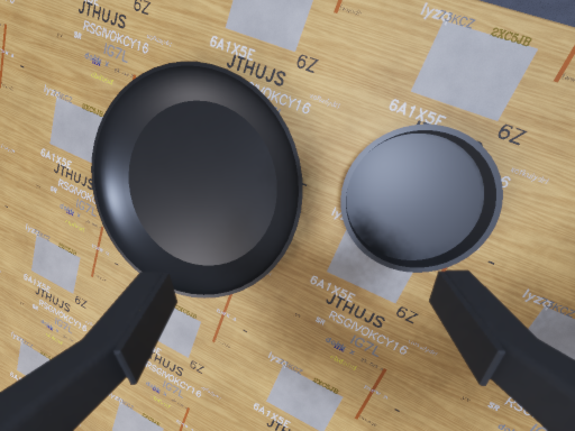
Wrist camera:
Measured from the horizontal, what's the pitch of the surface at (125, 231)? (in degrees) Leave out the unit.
36
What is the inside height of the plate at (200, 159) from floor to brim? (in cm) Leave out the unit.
2.1
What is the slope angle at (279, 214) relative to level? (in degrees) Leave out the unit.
29
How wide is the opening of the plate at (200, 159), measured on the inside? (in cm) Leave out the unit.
24.5
